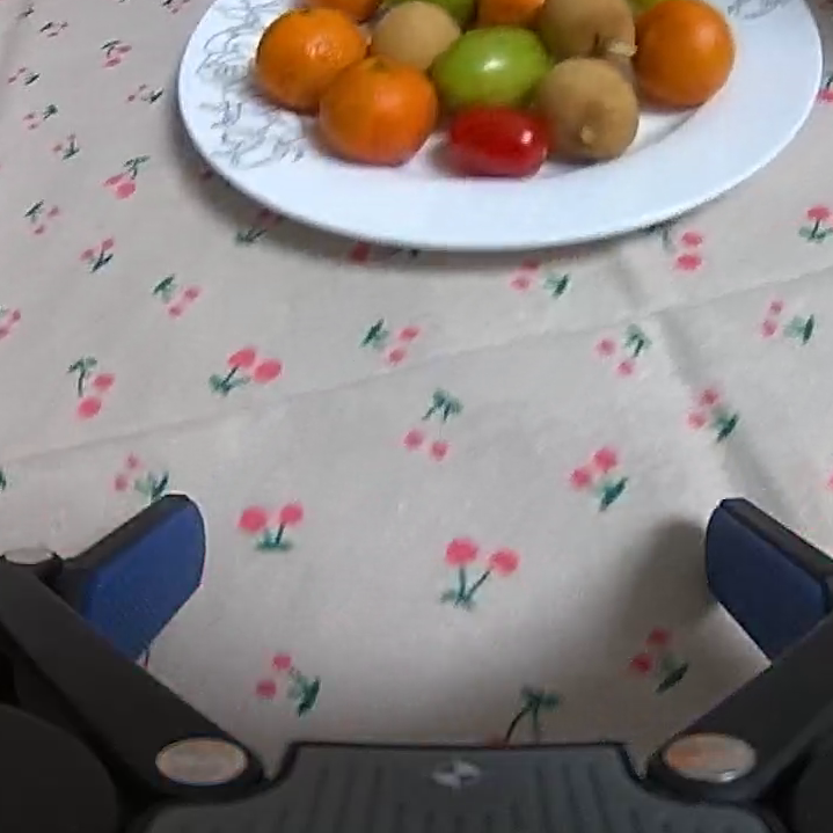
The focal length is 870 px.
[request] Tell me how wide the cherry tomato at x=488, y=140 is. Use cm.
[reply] I'd say 2 cm.
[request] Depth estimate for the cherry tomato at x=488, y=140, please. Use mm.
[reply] 218 mm.
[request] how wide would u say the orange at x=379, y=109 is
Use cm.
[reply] I'd put it at 3 cm.
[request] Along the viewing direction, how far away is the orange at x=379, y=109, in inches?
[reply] Roughly 9 in.
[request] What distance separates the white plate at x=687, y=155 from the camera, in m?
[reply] 0.22 m from the camera.
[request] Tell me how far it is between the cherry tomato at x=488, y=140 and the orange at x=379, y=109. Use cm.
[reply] Best guess: 3 cm.
